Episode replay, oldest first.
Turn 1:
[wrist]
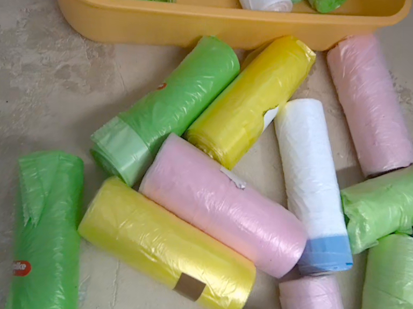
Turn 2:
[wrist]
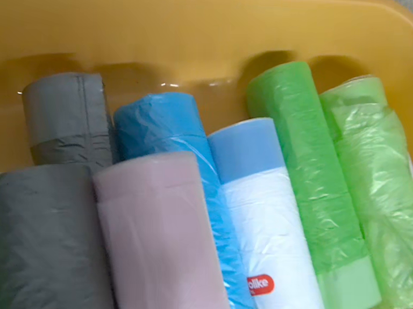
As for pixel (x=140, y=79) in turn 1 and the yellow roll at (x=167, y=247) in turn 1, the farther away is pixel (x=140, y=79) in turn 1.
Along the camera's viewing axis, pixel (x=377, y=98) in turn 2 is 0.230 metres out.
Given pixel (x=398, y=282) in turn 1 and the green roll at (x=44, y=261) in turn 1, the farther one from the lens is pixel (x=398, y=282) in turn 1.
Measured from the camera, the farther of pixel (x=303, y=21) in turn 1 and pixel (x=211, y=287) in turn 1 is pixel (x=303, y=21) in turn 1.
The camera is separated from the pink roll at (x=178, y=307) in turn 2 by 0.130 metres.
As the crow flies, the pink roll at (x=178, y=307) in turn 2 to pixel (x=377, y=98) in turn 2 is 0.177 metres.
